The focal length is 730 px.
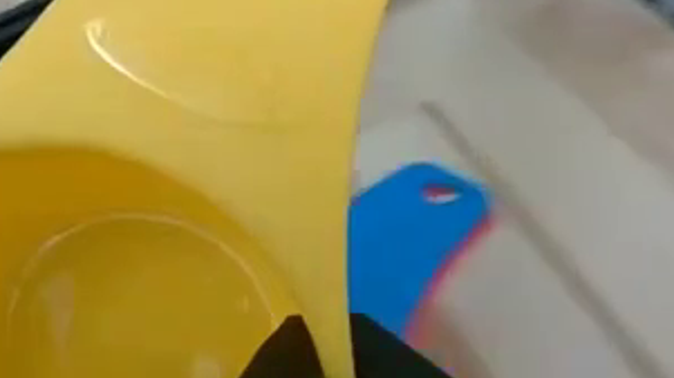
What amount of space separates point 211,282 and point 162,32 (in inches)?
1.71

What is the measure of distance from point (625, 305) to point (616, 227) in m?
0.03

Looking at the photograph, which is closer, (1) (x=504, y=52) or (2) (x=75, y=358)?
(2) (x=75, y=358)

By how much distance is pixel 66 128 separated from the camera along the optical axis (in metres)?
0.10

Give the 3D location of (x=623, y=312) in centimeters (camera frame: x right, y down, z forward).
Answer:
(8.9, 3.9, 23.5)

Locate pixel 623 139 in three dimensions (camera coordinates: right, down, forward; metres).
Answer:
(0.102, -0.017, 0.273)

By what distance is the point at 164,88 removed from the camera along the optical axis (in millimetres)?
98

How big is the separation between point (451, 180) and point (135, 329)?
0.360 feet

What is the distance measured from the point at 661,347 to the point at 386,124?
125 mm

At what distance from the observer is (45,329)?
0.402 ft

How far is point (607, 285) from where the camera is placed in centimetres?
24.1

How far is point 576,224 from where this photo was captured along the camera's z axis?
0.26m

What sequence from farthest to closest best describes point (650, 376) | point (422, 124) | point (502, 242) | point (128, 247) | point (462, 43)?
point (462, 43), point (422, 124), point (502, 242), point (650, 376), point (128, 247)

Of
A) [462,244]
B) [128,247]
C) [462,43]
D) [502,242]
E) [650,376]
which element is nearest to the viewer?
[128,247]

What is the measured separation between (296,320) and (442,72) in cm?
21.8

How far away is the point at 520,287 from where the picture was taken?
24.3 centimetres

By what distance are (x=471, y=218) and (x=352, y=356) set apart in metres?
0.11

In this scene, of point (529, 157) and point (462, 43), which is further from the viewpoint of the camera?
point (462, 43)

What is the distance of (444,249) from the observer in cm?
19.2

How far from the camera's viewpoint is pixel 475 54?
308 millimetres

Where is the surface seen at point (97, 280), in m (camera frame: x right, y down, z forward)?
(-0.042, 0.016, 0.122)

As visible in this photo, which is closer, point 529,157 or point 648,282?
point 648,282

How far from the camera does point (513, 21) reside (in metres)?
0.32
